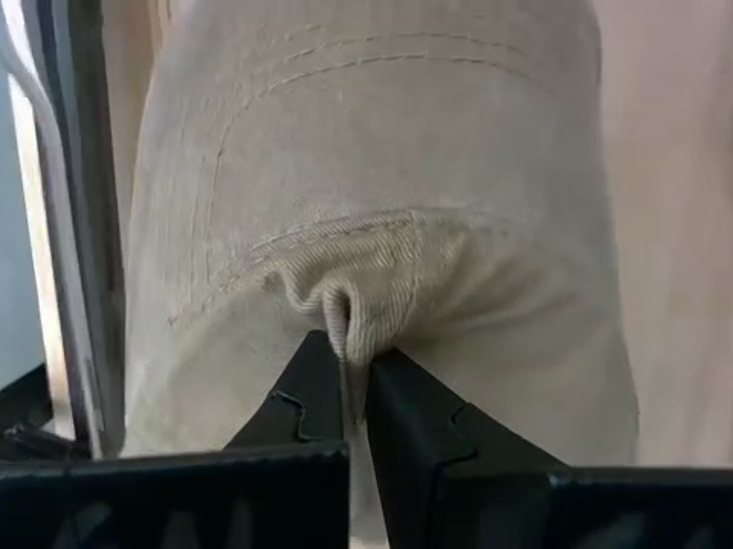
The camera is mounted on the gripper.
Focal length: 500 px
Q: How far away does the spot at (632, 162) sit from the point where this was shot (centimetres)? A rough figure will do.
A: Depth: 19 cm.
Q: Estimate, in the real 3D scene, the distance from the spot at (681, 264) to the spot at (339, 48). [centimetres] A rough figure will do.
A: My estimate is 16 cm.
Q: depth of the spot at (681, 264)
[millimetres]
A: Estimated at 200 mm.
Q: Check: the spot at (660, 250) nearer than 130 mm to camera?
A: No
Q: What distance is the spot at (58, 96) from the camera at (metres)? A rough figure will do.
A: I'd say 0.20 m.
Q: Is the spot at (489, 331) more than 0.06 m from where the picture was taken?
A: Yes
